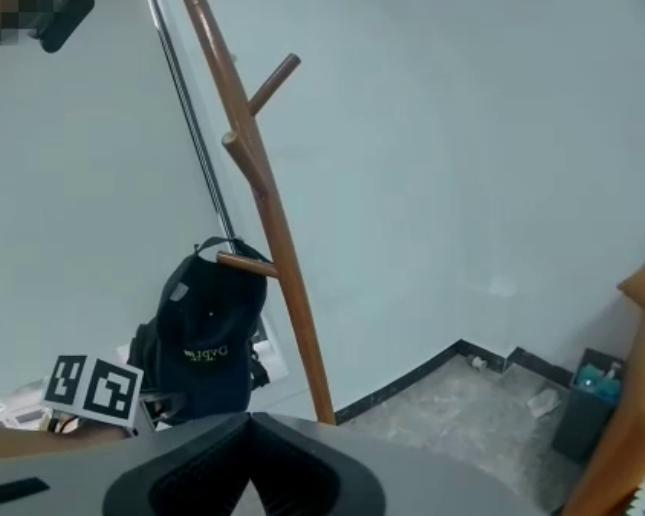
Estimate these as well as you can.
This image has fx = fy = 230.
range to the cap (m) = 0.289
